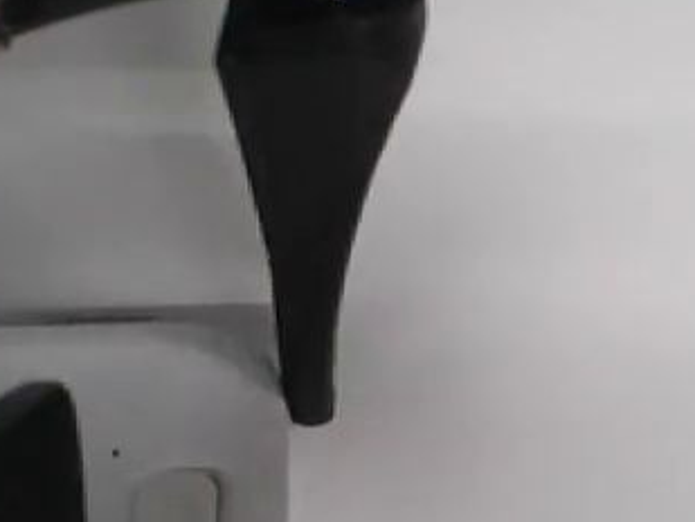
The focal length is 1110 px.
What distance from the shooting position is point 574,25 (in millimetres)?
226

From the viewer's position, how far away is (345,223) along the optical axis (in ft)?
0.478

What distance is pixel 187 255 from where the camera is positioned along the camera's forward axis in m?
0.209

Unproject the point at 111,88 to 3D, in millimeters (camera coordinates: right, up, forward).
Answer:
(-47, 34, 222)

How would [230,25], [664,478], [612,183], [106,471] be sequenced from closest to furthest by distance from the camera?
1. [230,25]
2. [106,471]
3. [664,478]
4. [612,183]

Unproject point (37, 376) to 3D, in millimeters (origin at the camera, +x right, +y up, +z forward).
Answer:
(-47, -17, 172)

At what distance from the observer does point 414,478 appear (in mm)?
194

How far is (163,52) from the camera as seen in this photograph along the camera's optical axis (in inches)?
8.86

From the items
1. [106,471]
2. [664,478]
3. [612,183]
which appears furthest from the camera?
[612,183]

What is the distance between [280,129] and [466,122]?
0.093 metres

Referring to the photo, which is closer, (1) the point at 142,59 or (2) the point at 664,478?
(2) the point at 664,478

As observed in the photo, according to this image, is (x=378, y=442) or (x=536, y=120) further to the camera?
(x=536, y=120)

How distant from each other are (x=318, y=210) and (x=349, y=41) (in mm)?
25

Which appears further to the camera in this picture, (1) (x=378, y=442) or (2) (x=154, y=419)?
(1) (x=378, y=442)

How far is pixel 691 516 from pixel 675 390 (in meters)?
0.022

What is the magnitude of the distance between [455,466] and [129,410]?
59 mm

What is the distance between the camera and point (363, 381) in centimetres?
20.0

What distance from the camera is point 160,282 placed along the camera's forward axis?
207 mm

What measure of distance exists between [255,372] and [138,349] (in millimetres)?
18

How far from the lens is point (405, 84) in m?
0.131

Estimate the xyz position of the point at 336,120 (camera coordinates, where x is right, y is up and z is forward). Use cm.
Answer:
(-0.1, 1.7, 13.2)

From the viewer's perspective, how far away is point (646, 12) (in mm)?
227
